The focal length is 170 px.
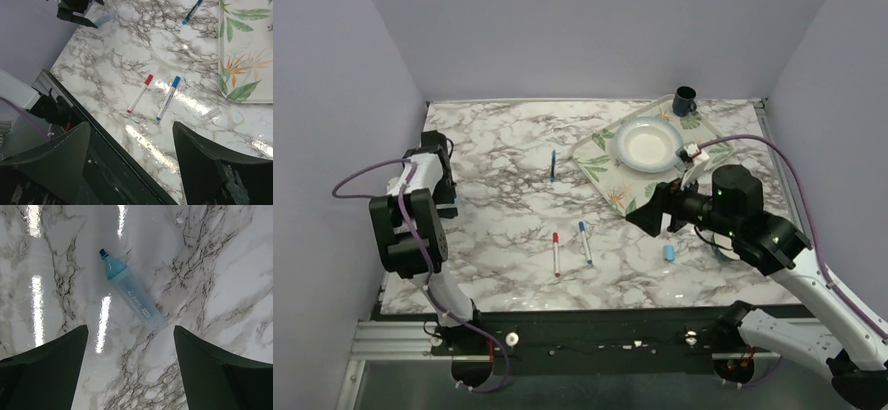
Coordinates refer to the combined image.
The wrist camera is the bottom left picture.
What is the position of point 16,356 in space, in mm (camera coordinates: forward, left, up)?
(82, 61, -23)

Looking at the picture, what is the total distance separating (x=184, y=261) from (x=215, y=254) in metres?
0.036

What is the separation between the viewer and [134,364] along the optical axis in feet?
0.754

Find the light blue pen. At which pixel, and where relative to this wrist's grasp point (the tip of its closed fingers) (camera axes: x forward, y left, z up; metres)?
(130,292), offset (0.015, 0.001, 0.035)

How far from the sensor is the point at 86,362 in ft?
0.694

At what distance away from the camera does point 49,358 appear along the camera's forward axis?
0.283 ft

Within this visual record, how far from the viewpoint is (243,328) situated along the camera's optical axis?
240 millimetres

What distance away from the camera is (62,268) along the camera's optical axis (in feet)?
0.505

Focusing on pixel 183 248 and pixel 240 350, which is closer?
pixel 183 248

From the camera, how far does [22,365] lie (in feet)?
0.220

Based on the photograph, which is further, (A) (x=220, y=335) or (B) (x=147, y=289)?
(A) (x=220, y=335)

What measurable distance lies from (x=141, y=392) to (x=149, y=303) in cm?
16.1

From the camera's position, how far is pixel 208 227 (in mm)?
162

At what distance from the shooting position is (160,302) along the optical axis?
0.192m

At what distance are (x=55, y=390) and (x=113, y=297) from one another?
0.105 metres

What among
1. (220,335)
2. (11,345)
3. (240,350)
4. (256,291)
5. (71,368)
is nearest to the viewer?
(71,368)

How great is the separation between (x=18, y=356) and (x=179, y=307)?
0.535ft

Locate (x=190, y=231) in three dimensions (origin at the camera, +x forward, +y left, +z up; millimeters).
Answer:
(161, -51, 76)
